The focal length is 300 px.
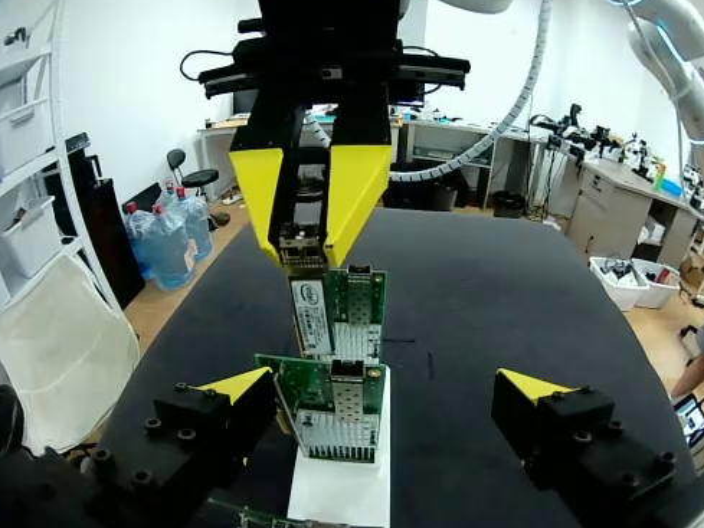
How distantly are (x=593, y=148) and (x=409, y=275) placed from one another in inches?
77.55

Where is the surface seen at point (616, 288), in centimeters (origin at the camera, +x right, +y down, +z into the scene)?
(151.8, 14.7, 125.0)

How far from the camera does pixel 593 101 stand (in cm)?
191.5

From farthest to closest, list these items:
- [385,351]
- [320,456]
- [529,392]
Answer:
[385,351], [320,456], [529,392]

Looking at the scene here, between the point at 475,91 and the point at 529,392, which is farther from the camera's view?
the point at 475,91

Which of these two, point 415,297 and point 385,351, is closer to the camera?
point 385,351

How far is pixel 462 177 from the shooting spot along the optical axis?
8.278ft

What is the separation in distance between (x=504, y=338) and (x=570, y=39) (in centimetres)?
319.7

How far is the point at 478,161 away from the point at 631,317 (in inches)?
68.39

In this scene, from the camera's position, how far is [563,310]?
366 millimetres

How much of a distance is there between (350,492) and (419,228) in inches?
19.10

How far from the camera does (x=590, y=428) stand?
0.180 ft

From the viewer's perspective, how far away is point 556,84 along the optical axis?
78.64 inches

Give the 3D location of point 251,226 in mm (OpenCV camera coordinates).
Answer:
(-204, -75, 586)

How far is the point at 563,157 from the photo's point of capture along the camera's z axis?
1788mm

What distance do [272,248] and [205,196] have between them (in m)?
2.706

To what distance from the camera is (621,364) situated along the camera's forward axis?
10.47 inches

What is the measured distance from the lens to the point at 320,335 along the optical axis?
0.454ft

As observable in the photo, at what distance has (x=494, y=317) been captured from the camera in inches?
14.37

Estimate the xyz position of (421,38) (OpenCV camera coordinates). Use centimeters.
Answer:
(56.6, -204.7, 212.6)

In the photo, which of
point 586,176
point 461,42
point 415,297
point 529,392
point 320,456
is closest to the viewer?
point 529,392

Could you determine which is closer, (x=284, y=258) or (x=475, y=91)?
(x=284, y=258)

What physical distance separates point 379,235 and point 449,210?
6.564 feet
